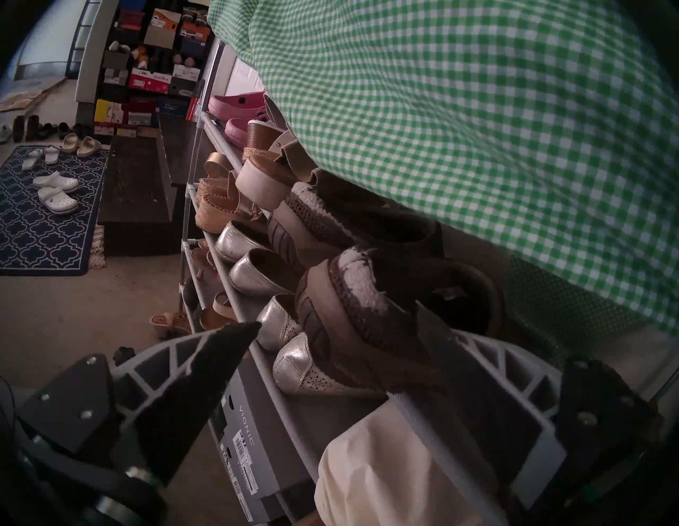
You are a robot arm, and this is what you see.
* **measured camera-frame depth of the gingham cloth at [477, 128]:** 9.7 cm
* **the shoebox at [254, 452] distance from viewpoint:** 29.9 cm
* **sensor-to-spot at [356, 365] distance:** 12.5 cm
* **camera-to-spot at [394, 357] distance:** 12.4 cm
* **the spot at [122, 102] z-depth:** 145.9 cm
